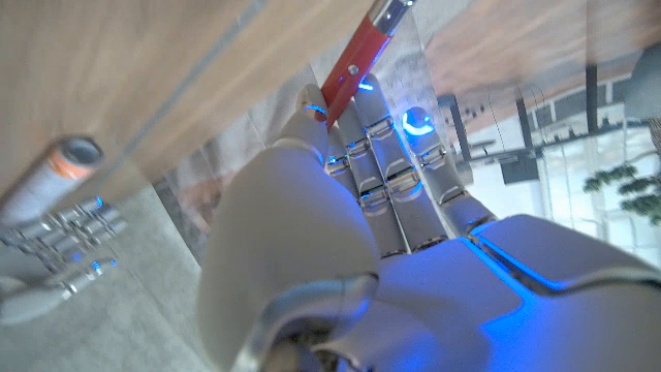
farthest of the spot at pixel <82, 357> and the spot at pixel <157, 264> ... the spot at pixel <157, 264>
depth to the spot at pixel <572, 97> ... 16 in
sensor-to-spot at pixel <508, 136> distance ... 19 in
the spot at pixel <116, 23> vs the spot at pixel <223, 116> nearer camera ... the spot at pixel <116, 23>
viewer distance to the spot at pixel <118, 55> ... 8 in
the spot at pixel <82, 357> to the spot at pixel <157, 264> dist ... 11 in
